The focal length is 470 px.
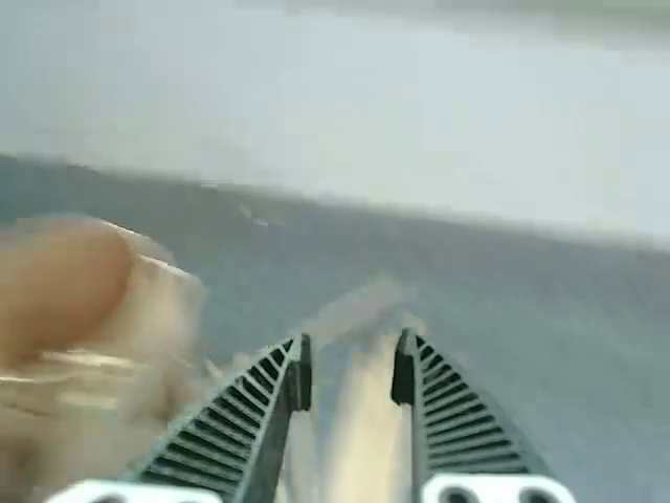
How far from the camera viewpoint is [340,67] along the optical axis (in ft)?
1.372

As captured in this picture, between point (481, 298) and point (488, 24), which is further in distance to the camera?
point (481, 298)

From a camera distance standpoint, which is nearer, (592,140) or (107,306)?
(107,306)

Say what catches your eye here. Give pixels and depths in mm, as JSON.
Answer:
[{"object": "cup", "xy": [63, 304], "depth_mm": 216}]

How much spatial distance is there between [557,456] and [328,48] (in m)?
0.366

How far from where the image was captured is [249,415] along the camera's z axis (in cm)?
9.4

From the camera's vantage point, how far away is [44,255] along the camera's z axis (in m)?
0.204

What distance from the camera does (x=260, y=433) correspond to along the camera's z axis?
0.090 metres

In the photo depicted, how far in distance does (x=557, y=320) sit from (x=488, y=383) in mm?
100

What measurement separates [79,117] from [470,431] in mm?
541

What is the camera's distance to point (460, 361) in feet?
1.258

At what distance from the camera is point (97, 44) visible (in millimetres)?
442

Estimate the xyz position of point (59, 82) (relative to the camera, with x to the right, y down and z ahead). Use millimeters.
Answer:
(-289, -171, 475)

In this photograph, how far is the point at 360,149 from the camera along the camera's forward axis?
18.50 inches

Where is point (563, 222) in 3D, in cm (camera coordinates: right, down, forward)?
(22.5, -3.1, 49.3)

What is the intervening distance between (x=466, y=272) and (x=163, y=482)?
0.407 metres

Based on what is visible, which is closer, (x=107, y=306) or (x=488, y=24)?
(x=107, y=306)

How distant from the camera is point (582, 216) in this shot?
48.5cm
